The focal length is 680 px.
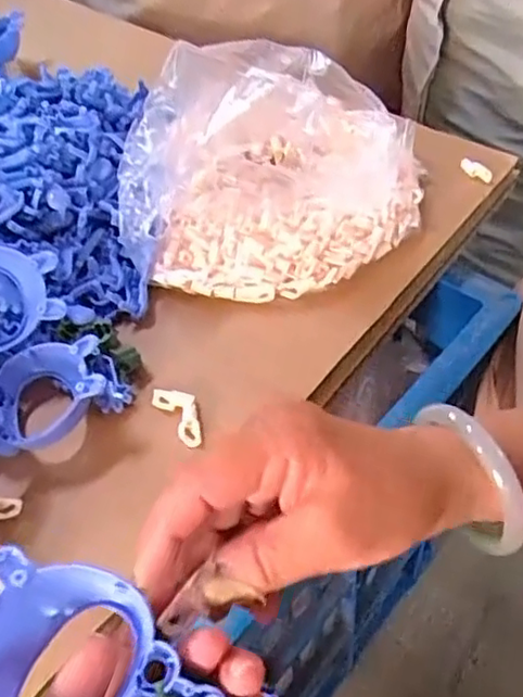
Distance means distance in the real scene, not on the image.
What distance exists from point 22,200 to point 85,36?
0.36 metres

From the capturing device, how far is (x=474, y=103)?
63.4 cm

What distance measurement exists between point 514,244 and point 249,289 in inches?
15.42

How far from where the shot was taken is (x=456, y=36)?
617 mm

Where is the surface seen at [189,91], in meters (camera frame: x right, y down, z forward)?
(-0.044, -0.159, 0.426)

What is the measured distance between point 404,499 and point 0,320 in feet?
0.89

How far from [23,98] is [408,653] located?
2.067 feet

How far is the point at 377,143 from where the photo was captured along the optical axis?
464 millimetres

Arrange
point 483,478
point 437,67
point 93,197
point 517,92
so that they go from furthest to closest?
point 437,67
point 517,92
point 93,197
point 483,478

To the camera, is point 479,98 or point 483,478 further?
point 479,98

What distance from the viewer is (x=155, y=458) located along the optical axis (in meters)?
0.37

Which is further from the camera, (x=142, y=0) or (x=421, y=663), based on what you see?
(x=142, y=0)

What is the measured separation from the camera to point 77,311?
421 millimetres

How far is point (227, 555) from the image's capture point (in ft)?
0.80

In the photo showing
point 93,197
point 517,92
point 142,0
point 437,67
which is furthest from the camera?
point 142,0

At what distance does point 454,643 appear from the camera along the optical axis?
0.70m

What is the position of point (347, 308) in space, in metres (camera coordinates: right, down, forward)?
(0.054, -0.025, 0.420)

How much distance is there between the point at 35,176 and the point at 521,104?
1.358 ft

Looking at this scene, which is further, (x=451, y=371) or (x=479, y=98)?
(x=479, y=98)

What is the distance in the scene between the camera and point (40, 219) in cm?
44.6

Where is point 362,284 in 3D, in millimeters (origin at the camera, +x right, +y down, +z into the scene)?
(65, -40, 429)

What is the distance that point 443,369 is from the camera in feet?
1.36

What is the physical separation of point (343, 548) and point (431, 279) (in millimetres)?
251
